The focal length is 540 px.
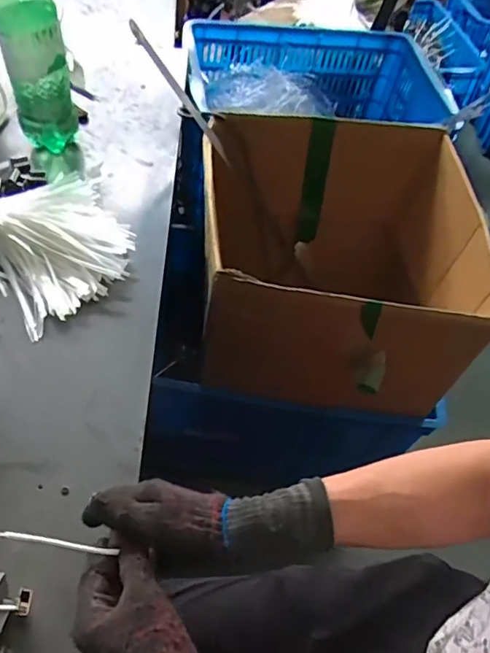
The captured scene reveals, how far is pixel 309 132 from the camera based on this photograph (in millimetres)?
1186

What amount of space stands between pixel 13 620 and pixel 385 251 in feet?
3.678

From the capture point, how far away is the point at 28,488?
0.611 metres

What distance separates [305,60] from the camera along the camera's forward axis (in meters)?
1.650

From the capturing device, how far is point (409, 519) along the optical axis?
460 mm

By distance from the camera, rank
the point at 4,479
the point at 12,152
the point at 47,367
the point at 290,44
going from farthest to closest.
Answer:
1. the point at 290,44
2. the point at 12,152
3. the point at 47,367
4. the point at 4,479

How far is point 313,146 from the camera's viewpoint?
1.211m

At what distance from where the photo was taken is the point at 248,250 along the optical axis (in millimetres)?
1363

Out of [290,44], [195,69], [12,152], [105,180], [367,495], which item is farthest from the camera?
[290,44]

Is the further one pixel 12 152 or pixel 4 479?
pixel 12 152

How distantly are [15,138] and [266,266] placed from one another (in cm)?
63.1

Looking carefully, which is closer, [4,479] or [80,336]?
[4,479]

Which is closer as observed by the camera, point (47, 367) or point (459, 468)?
point (459, 468)

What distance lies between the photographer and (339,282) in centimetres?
141.5

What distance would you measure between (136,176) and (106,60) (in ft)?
1.456

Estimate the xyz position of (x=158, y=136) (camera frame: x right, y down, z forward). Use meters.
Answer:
(-0.178, -0.375, 1.137)

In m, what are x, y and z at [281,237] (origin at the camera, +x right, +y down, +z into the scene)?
(0.084, -0.207, 1.356)

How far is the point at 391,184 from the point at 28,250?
2.645 feet

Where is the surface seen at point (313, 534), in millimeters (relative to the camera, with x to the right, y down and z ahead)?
(58, 177, 442)

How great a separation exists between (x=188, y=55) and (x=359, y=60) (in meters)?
0.587

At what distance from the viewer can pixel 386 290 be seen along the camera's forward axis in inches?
54.75

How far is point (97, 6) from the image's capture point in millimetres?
1575

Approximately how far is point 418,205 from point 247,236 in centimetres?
38.9
